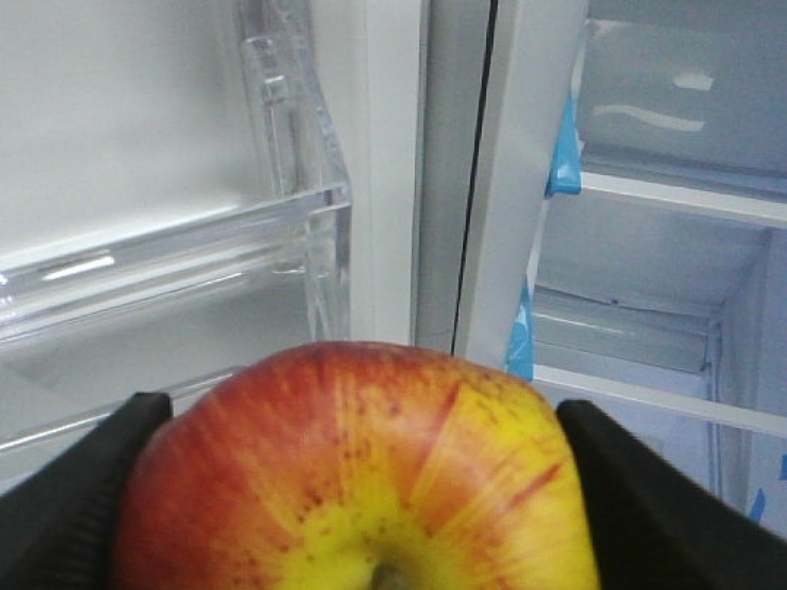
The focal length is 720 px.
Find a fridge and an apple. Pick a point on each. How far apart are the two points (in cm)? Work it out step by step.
Fridge: pixel (194, 159), depth ≈ 21.8 cm
Apple: pixel (354, 492), depth ≈ 8.7 cm
Difference in the image plane ≈ 7.8 cm
Depth difference = 21.8 - 8.7 = 13.1 cm
Total distance = √(difference in the image plane² + depth difference²) = √(7.8² + 13.1²) = 15.2 cm
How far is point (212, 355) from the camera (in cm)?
28.7
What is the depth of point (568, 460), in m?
0.097
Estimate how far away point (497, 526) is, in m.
0.086
